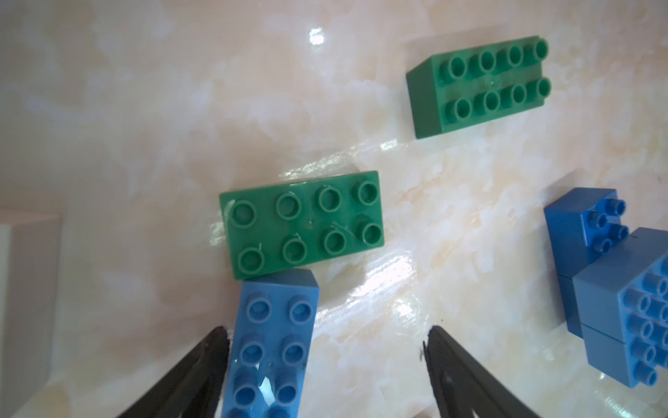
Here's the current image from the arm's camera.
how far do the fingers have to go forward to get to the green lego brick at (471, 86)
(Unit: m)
0.056 metres
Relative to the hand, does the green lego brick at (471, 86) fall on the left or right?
Right
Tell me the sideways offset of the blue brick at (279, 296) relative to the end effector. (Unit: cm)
Left: 1.8 centimetres
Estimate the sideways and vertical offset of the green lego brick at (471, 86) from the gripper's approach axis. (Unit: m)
Right: 0.065 metres and up: 0.085 metres
